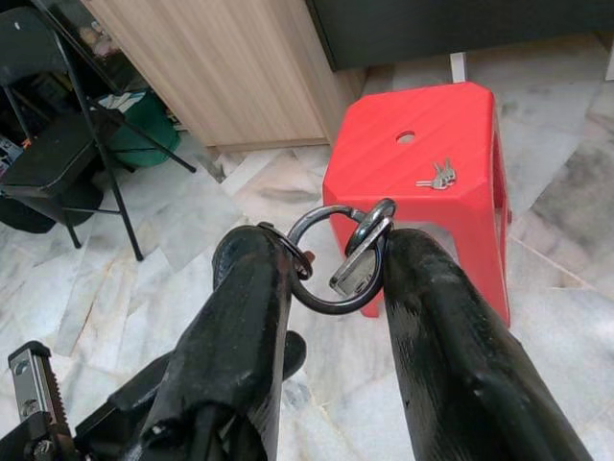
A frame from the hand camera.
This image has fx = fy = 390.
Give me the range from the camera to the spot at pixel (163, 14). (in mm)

1097mm.

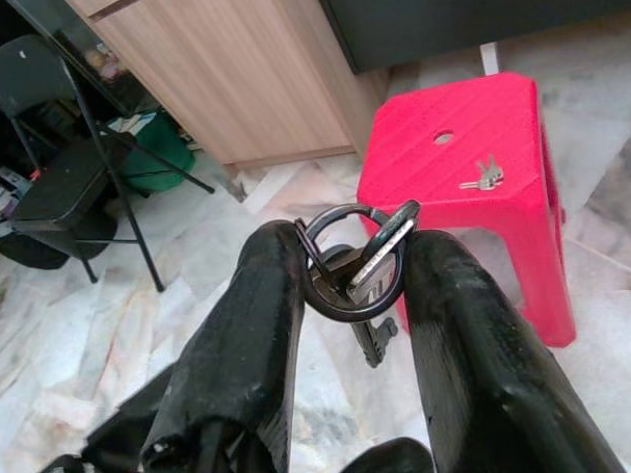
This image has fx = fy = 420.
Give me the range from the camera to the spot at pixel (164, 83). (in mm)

1312mm.

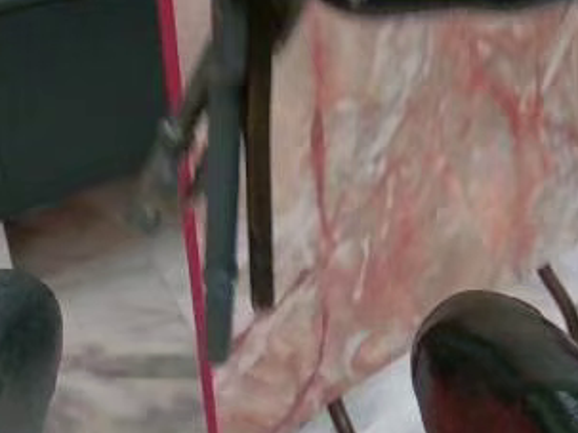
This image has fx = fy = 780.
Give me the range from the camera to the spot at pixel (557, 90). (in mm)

985mm.

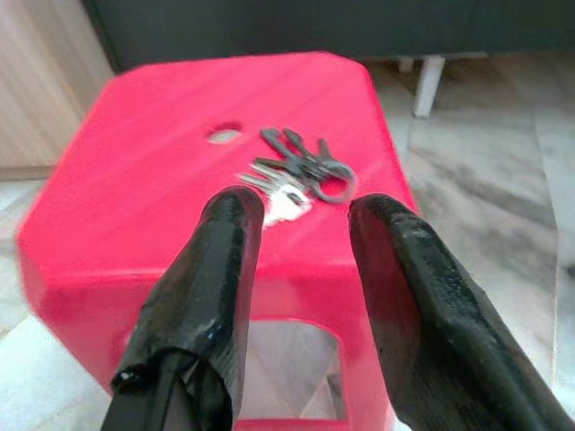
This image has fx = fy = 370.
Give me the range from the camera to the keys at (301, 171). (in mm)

252mm.

